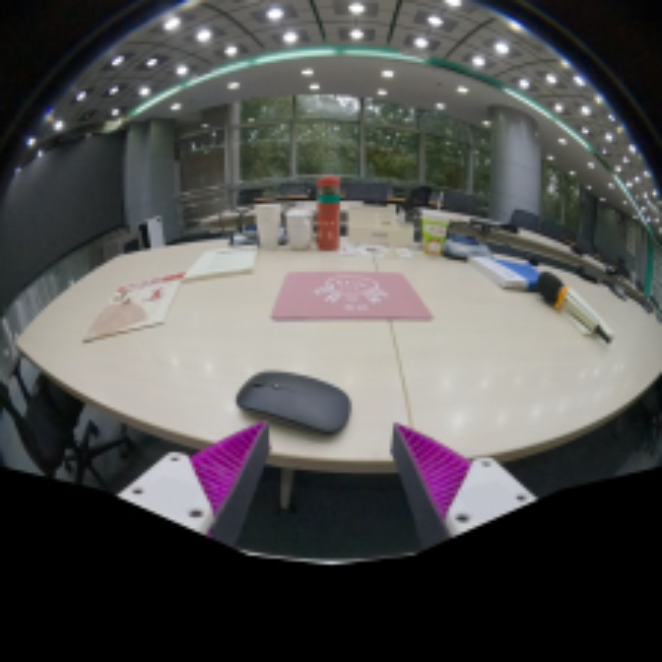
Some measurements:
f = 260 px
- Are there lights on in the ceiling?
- Yes, many are on.
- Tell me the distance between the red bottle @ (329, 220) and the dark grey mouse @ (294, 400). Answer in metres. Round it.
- About 0.59 m.
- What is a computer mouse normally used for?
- Moving a pointer and clicking on a computer.
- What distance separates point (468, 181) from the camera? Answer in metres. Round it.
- About 4.49 m.
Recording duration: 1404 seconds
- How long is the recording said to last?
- The recording is said to last 1404 seconds.
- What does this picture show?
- A fisheye view of a pale table in a large office-like room, with various items on it and two gripper fingers at the bottom edge.
